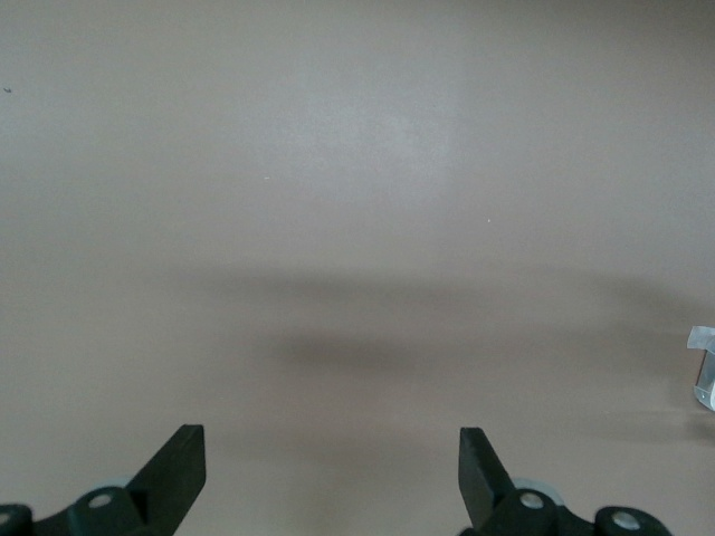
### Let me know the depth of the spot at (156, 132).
~51.3 cm

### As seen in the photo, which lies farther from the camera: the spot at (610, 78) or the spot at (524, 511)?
the spot at (610, 78)

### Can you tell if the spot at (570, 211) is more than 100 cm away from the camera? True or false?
false

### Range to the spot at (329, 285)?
~54.5 cm

